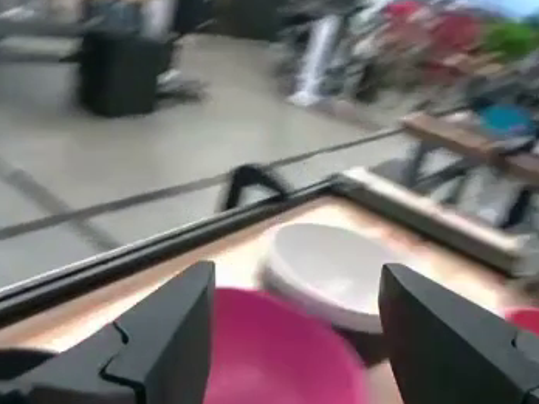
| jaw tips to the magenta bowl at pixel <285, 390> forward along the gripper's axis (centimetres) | 20.6 |
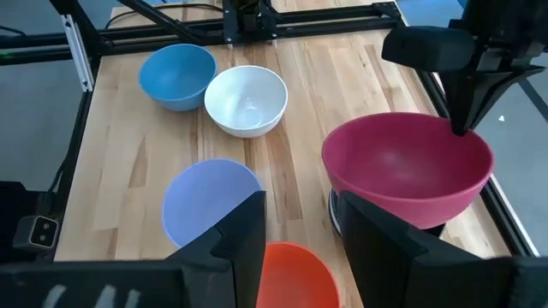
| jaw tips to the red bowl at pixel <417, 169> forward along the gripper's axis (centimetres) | 19.9 |
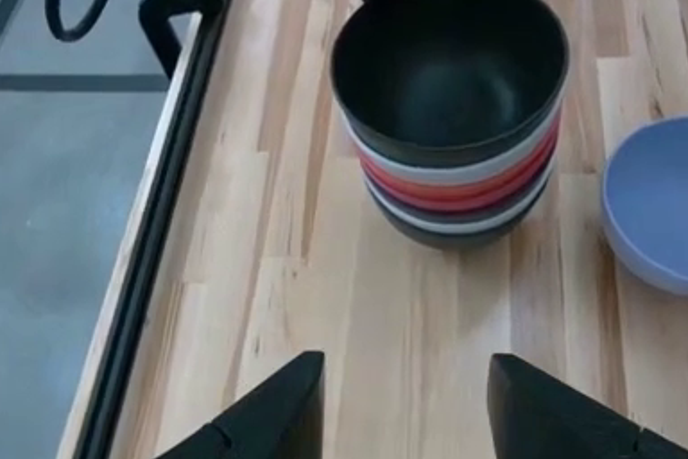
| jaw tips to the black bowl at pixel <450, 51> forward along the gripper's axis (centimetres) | 35.0 |
